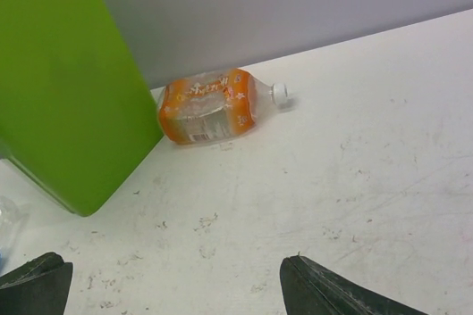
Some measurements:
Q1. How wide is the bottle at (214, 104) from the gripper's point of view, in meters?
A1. Best guess: 0.109 m.

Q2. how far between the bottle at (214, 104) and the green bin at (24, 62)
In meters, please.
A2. Roughly 0.264 m in a straight line.

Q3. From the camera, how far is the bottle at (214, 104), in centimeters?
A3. That's 57.7 cm.

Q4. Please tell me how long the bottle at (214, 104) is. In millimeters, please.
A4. It's about 197 mm long.

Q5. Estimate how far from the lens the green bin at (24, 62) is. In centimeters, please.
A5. Depth: 47.6 cm.

